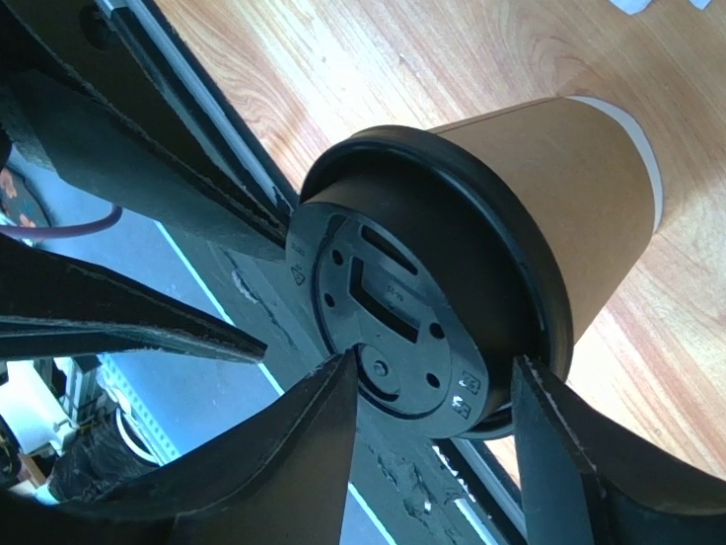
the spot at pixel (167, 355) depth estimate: 0.623 m
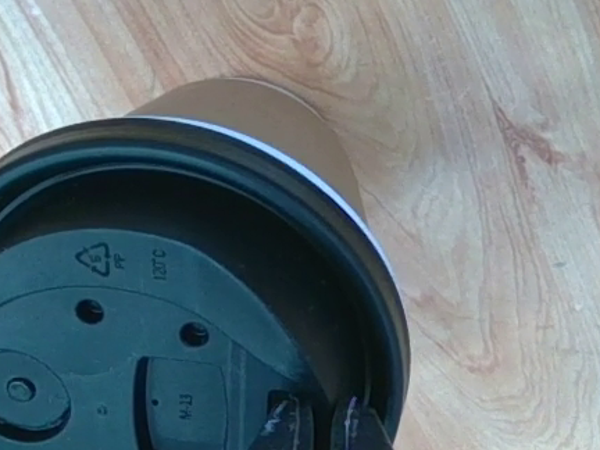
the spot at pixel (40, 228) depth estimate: 0.140 m
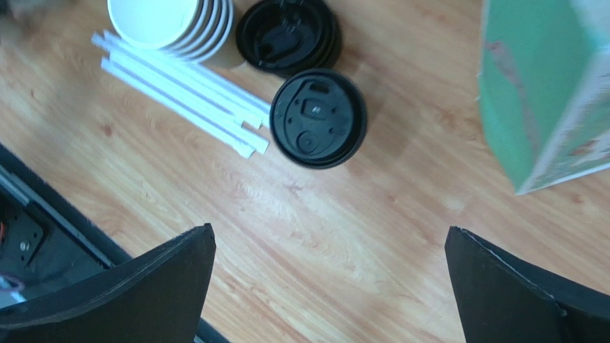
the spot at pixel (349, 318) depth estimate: 0.447 m
